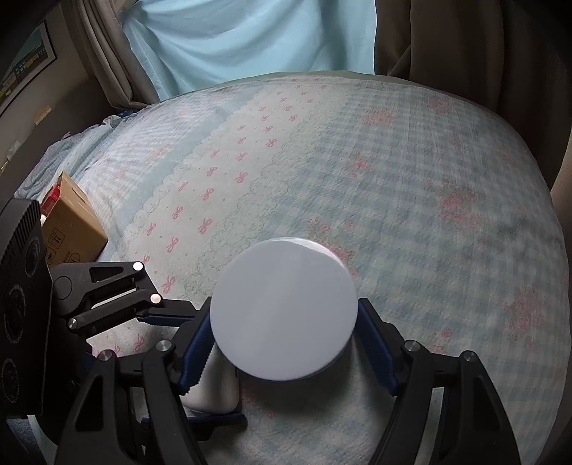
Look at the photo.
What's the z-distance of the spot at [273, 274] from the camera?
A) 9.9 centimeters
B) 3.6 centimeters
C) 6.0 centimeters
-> A
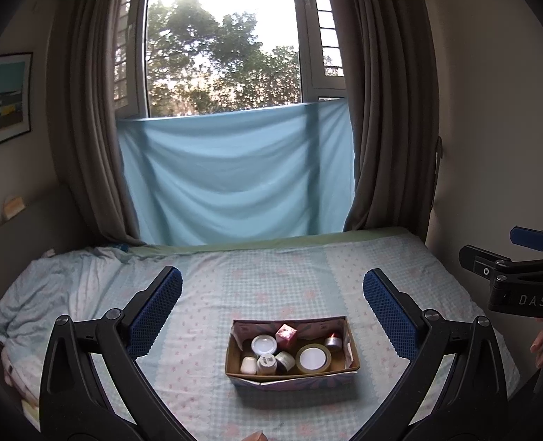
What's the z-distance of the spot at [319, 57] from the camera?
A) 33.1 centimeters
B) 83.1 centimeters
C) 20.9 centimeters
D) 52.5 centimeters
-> B
